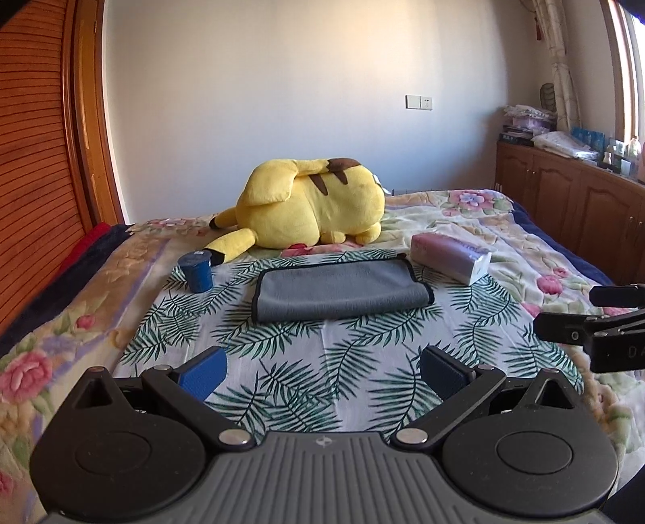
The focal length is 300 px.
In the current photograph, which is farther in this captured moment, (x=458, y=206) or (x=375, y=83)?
(x=375, y=83)

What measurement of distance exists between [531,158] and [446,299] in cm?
146.0

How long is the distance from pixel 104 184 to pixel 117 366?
1592 millimetres

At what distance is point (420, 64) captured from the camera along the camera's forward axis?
1.38 m

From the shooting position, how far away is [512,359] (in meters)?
0.35

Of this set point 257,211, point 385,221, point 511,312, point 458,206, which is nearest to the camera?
point 511,312

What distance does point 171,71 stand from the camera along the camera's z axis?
4.113ft

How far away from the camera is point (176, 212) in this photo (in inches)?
67.10

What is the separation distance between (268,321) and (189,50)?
170.9 cm

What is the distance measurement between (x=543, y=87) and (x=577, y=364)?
2107 mm

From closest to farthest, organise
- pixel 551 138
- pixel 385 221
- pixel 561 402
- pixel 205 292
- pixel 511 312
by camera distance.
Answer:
pixel 561 402 → pixel 511 312 → pixel 205 292 → pixel 385 221 → pixel 551 138

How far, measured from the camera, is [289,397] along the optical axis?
33.4 centimetres

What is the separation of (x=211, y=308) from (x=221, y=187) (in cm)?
137.6

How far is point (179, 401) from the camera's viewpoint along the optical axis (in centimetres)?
7.3

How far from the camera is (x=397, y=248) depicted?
728mm

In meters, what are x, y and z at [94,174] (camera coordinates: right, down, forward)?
(-1.338, -0.606, 1.279)

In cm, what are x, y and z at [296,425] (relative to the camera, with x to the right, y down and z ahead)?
(-3.2, 15.7, 29.6)

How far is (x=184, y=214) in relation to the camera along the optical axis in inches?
67.50

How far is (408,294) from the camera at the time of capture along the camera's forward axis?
0.47 m

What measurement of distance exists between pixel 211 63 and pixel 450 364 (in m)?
1.85

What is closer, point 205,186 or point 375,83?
point 375,83

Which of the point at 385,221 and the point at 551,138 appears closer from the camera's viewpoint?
the point at 385,221

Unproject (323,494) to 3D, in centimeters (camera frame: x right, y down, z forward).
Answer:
(0.0, 3.9, 4.4)
